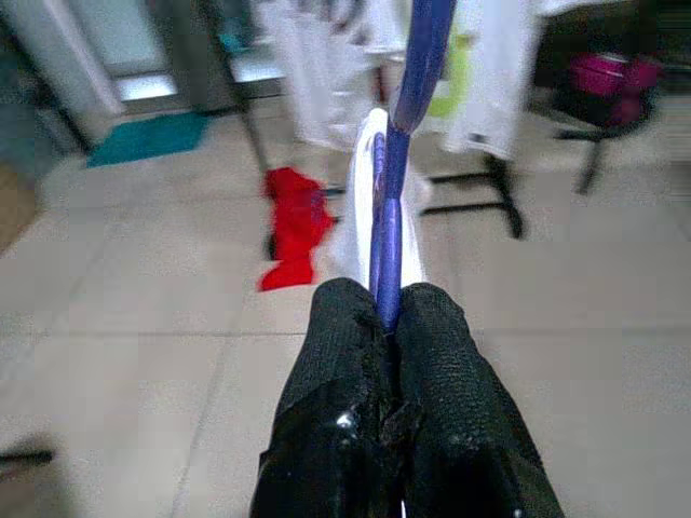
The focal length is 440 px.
Report the depth value at the surface at (640, 287). I need it in cm. Round it. Say it as you would aloud.
Answer: ninety-two centimetres
What is the distance between the camera and the surface at (373, 56), in cm? Round it. Say it as you would aloud.
Answer: eighty-one centimetres
how far apart the surface at (93, 487) and the surface at (640, 287)
I need it in cm. Round it. Say it as you would aloud.
Answer: one hundred eighteen centimetres
Let me know the depth of the surface at (466, 365). I need it in cm. Round it. Say it as you would aloud.
Answer: six centimetres
If I'm looking through this camera, how far away is the surface at (93, 487), in cm? Round it. Say it as you would aloud.
Answer: eighty-four centimetres
